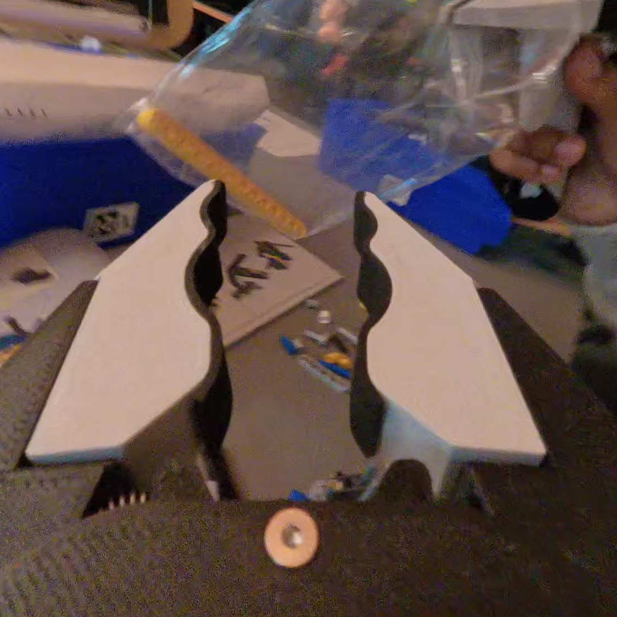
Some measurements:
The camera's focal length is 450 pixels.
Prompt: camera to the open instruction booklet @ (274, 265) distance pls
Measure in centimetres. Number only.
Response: 40.0

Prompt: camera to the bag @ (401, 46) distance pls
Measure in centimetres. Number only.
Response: 13.8

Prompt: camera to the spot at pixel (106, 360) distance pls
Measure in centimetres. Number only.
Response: 7.8

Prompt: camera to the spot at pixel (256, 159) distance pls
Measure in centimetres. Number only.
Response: 14.7

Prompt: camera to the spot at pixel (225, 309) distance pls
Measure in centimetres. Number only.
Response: 33.3

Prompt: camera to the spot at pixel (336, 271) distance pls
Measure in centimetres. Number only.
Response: 43.9

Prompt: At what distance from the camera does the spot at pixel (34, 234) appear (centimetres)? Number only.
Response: 27.9

